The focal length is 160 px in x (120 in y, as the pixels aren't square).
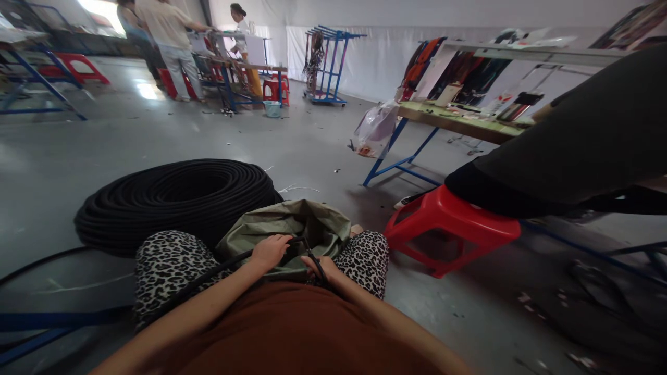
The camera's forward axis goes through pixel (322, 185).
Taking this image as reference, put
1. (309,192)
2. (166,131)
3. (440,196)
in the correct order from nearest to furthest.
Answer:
(440,196) → (309,192) → (166,131)

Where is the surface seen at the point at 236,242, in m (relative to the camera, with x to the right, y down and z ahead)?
(-0.329, 0.289, 0.629)

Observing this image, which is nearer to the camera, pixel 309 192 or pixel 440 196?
pixel 440 196

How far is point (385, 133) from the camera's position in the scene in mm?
1028

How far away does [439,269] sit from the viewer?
0.810m

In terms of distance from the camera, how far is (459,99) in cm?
318.1

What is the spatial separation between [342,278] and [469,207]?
632mm

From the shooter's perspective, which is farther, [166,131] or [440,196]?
[166,131]

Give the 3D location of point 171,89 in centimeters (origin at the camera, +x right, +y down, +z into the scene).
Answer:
(-232.7, -199.4, 254.6)

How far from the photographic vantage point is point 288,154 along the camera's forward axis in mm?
1737

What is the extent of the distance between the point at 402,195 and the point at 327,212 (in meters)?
0.932

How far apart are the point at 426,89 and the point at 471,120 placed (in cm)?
54.4

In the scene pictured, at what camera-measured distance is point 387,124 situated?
987 mm

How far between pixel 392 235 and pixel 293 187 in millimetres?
808

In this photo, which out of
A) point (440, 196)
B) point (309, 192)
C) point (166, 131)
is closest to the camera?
point (440, 196)

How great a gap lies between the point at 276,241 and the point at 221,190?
0.537 meters

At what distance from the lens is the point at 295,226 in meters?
0.816

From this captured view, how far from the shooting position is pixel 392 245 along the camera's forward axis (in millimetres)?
874

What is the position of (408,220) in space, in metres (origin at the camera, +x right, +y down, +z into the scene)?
(0.420, 0.220, 0.798)

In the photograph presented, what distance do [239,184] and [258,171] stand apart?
16.9 cm

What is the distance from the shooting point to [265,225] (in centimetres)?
71.2

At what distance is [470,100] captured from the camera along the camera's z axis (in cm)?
329.5
